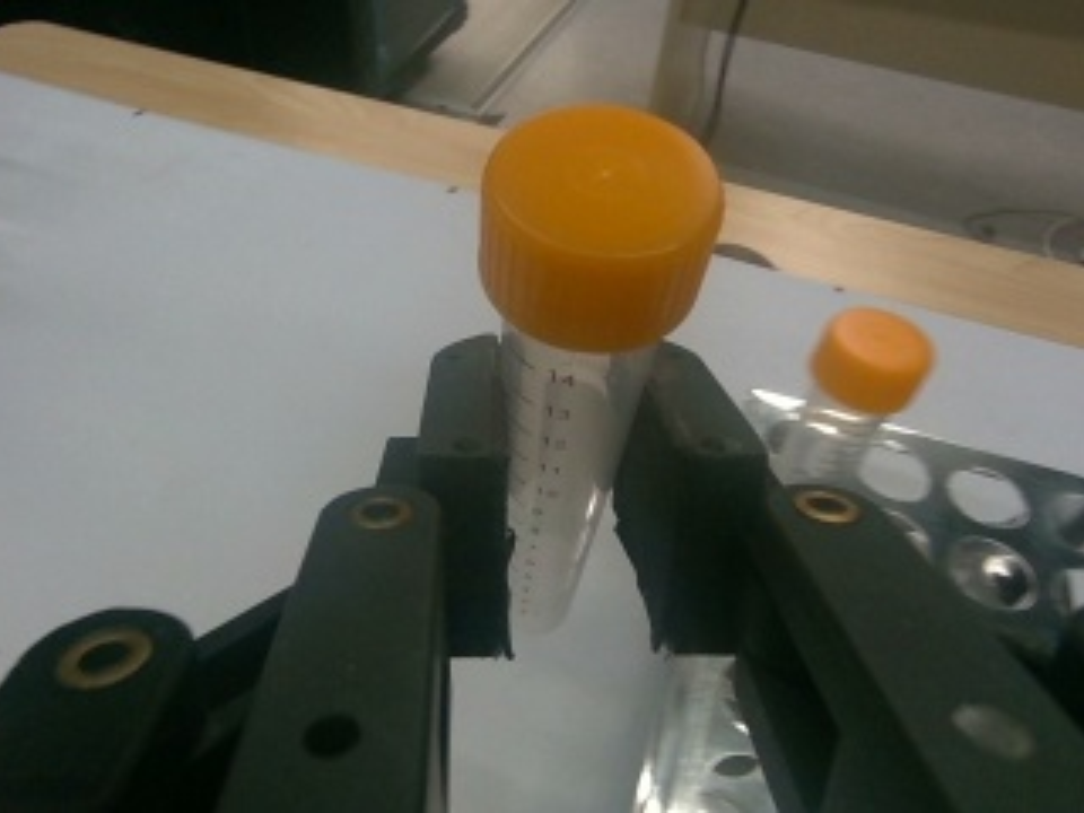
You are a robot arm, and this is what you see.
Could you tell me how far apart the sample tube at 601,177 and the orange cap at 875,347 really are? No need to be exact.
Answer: 11 centimetres
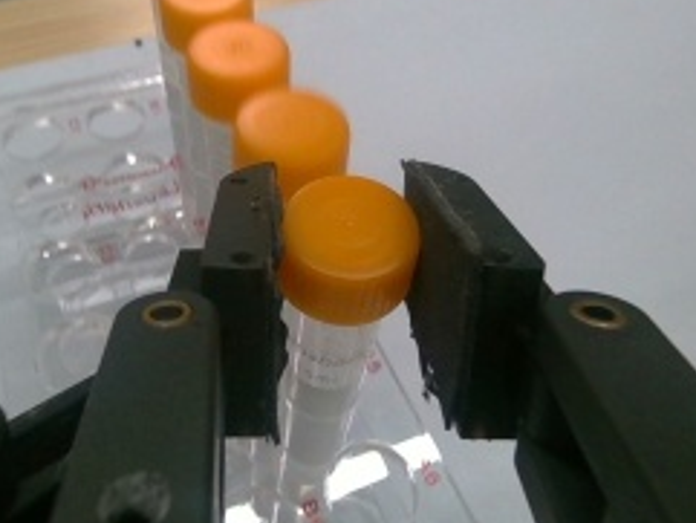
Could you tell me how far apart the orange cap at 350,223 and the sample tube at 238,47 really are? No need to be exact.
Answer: 5 centimetres
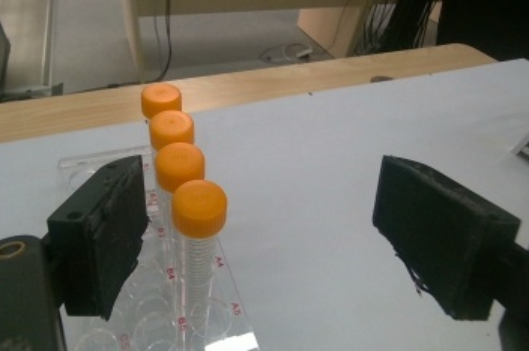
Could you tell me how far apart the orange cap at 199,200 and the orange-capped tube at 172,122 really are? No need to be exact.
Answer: 5 centimetres
